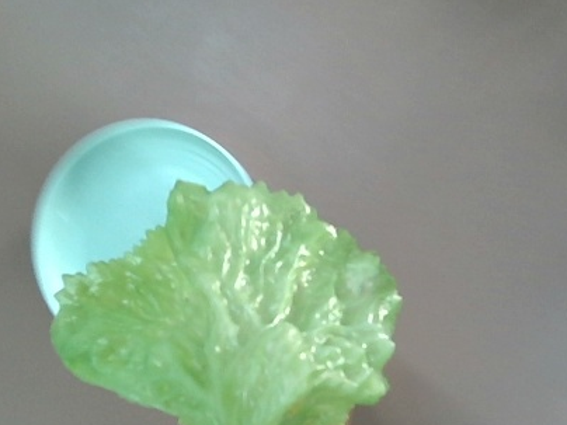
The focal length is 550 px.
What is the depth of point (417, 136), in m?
0.419
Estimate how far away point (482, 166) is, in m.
0.412
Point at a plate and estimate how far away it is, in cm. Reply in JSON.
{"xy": [104, 194], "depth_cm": 45.5}
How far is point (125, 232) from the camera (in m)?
0.457
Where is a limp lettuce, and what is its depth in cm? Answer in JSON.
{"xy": [244, 321], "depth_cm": 15.3}
